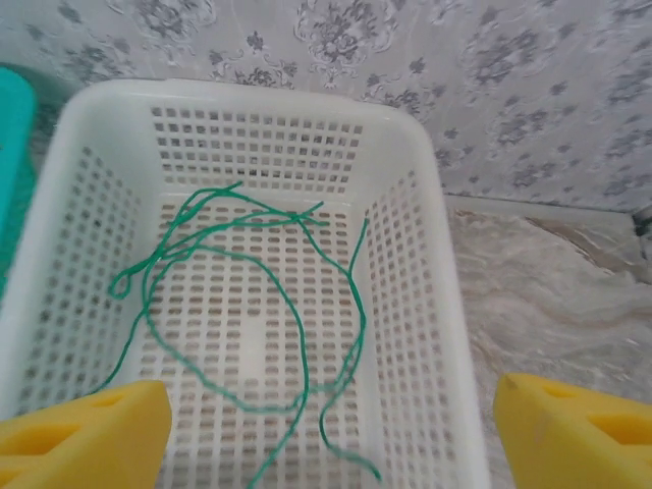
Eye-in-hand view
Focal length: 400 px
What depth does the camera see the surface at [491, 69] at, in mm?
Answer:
Approximately 290 mm
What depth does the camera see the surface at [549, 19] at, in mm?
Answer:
Approximately 254 mm
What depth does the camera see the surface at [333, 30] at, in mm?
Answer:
Approximately 260 mm
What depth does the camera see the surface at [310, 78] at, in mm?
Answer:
Approximately 297 mm
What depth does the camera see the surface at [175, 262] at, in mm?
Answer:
Approximately 336 mm
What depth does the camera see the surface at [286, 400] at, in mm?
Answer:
Approximately 310 mm
